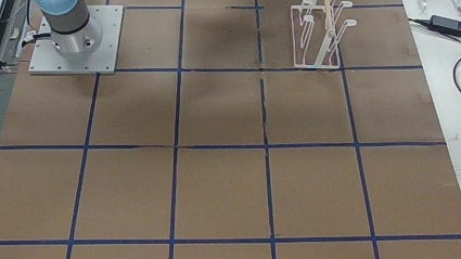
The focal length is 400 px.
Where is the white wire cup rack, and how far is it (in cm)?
(314, 44), 120.2 cm
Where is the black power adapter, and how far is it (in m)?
(450, 25), 1.327 m
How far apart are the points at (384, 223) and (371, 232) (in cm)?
3.9
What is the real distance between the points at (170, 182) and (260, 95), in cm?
34.8
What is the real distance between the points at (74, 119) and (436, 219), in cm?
96.1
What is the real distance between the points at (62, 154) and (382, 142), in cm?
84.5
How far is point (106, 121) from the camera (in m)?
1.10
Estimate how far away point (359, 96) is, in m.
1.13
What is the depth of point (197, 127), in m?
1.09
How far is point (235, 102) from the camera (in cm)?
112.5
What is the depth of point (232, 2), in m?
1.31
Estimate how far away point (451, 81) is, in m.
1.24
